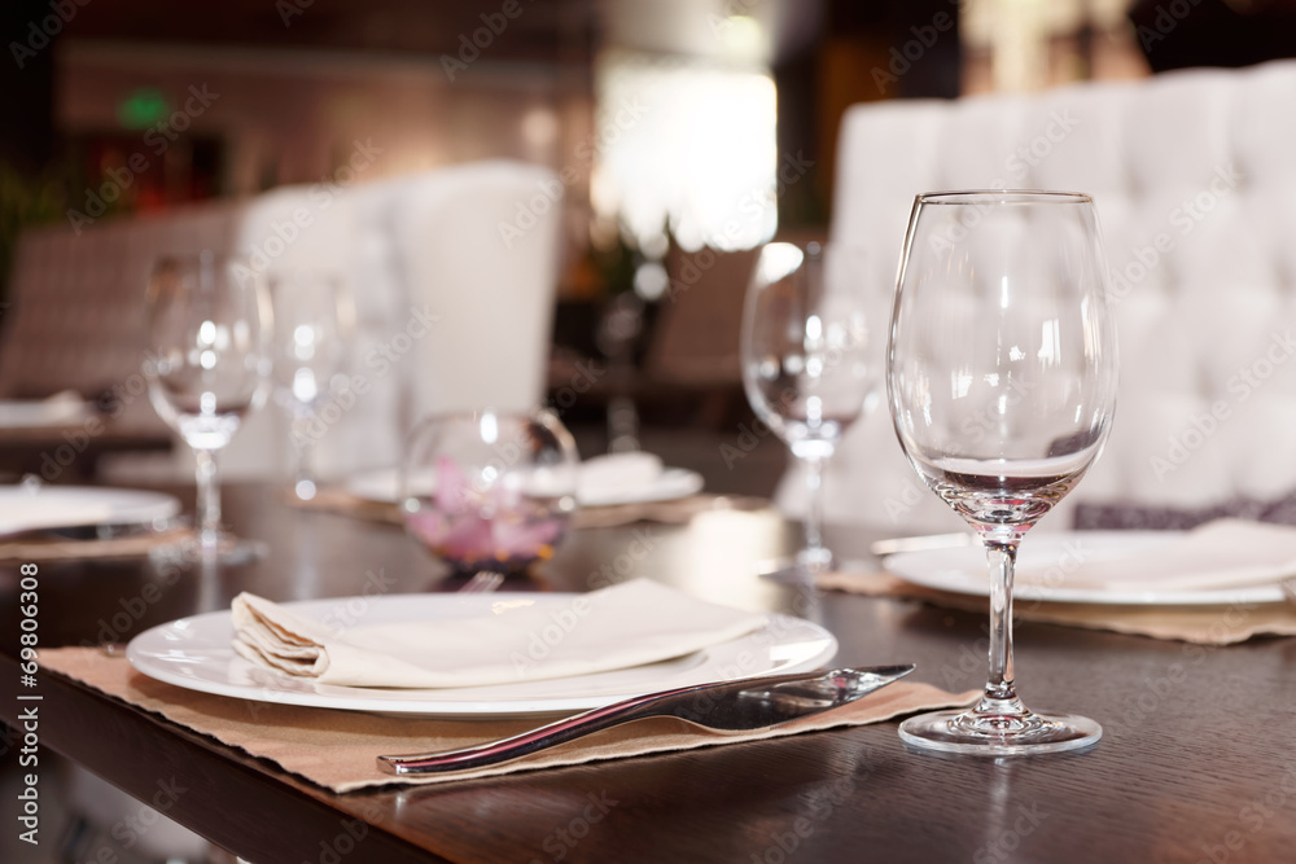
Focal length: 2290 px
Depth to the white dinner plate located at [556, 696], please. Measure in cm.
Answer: About 84.9 centimeters
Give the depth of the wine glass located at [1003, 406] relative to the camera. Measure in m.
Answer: About 0.840 meters
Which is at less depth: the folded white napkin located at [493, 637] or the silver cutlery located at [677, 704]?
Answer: The silver cutlery
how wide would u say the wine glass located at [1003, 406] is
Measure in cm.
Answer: About 8.2 centimeters
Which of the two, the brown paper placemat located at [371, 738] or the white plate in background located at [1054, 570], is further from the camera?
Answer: The white plate in background
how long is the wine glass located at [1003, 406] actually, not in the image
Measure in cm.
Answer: About 20.7 centimeters
